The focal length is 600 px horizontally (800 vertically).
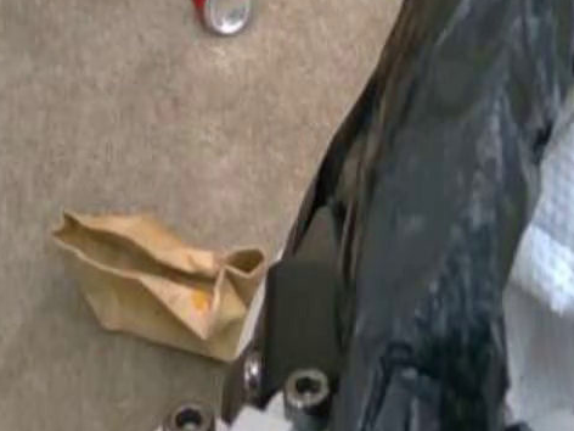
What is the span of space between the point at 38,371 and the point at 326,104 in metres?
0.337

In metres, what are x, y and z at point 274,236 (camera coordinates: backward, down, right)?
(-0.558, 0.015, -0.012)

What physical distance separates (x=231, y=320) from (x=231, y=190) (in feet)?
0.437

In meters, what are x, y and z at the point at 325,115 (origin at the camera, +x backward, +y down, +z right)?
(-0.619, -0.077, 0.040)

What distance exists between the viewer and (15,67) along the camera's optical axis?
0.630m

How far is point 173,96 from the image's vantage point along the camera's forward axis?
2.043 feet

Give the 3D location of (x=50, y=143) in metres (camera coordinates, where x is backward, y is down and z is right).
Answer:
(-0.595, -0.054, -0.234)

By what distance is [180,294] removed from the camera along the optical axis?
0.470 metres

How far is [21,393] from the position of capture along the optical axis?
0.494 meters

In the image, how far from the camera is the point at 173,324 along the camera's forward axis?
492mm

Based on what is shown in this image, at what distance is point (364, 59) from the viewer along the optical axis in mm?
652

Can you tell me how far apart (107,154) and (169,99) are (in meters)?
0.077

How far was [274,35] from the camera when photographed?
0.661 metres

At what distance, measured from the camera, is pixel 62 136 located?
1.962 feet

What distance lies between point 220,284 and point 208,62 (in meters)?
0.237

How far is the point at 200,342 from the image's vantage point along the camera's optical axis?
494 millimetres
